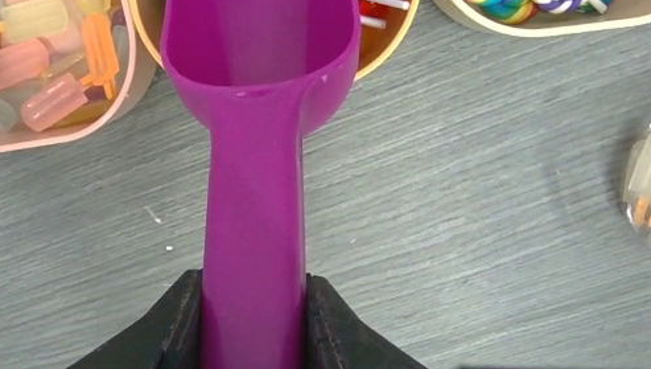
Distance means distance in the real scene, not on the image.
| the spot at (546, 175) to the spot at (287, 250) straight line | 7 inches |
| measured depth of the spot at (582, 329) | 11 inches |
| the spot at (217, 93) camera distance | 5 inches |
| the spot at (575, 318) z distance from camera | 11 inches |
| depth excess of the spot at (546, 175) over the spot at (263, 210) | 5 inches |
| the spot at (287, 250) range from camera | 5 inches |
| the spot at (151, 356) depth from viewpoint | 3 inches |
